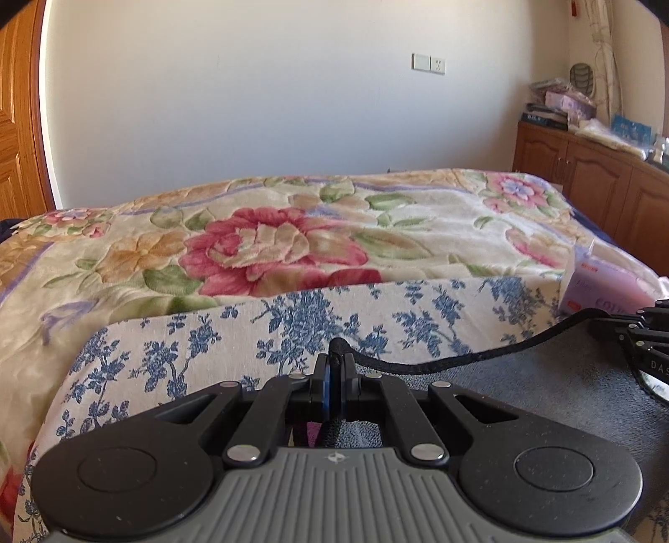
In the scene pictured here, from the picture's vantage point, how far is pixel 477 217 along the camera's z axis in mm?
554

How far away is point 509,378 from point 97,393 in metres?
0.330

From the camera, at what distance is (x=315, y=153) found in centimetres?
135.0

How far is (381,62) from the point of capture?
1146mm

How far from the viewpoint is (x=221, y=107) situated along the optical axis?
45.15 inches

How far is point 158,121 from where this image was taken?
43.59 inches

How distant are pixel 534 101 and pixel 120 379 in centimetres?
203.1

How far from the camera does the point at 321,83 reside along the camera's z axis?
1.171m

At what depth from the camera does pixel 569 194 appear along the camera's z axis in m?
1.133

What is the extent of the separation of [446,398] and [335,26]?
152.8 cm

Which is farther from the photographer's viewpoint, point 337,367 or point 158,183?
point 158,183

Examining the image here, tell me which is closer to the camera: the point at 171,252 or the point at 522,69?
the point at 171,252

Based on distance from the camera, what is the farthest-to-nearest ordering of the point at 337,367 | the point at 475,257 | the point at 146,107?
the point at 146,107 > the point at 475,257 > the point at 337,367

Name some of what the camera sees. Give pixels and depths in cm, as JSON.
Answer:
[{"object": "floral bedspread", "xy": [293, 238], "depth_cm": 46.3}, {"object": "dark grey towel", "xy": [544, 389], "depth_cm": 19.4}, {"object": "blue-flowered white cloth", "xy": [259, 330], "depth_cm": 26.6}]

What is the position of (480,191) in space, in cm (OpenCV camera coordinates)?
(34.8, -24.0, 67.5)

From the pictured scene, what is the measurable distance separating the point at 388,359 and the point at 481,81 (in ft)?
5.487

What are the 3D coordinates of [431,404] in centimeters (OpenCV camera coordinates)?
(2.9, 3.5, 8.8)

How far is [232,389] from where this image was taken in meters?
0.088
